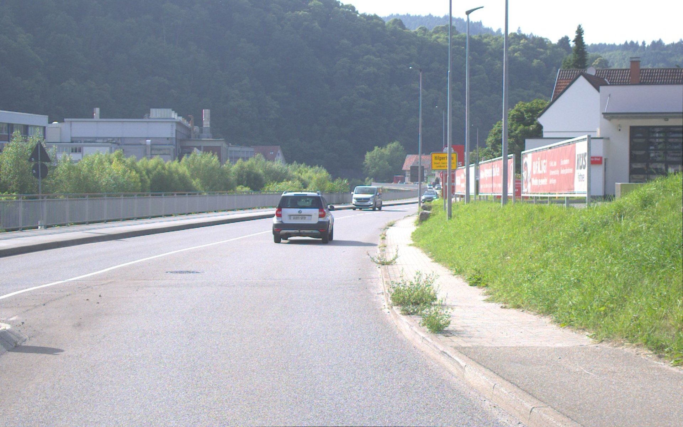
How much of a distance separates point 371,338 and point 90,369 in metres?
3.41

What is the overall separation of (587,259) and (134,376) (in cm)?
714

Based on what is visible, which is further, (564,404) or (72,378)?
(72,378)

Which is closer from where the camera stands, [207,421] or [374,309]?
[207,421]

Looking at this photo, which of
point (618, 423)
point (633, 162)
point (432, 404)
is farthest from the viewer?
point (633, 162)

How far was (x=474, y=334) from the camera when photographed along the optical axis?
1246cm

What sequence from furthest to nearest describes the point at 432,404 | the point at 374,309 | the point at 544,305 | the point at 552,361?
the point at 374,309 > the point at 544,305 > the point at 552,361 > the point at 432,404

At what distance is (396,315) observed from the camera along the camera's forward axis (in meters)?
15.8

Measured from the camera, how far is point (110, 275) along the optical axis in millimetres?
24356

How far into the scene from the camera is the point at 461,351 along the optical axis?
36.3ft

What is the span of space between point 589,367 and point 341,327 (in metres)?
4.72

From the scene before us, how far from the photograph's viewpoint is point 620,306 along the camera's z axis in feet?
40.4

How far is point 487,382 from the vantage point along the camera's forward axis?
9.30m

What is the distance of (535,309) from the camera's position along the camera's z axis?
14.7 metres

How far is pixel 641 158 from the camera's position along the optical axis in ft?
216

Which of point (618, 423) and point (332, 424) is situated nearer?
point (618, 423)

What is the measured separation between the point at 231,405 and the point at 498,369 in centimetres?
223

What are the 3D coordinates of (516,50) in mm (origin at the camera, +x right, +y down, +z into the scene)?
(4136, -3671, 28409)

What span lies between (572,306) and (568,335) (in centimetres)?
128

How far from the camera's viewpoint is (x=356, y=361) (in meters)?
11.3

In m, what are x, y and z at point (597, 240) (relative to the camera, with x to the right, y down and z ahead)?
(3.50, 0.42, 16.50)

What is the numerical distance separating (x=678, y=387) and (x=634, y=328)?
247 cm

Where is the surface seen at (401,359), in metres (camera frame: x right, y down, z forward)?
(0.58, 1.40, 11.43)
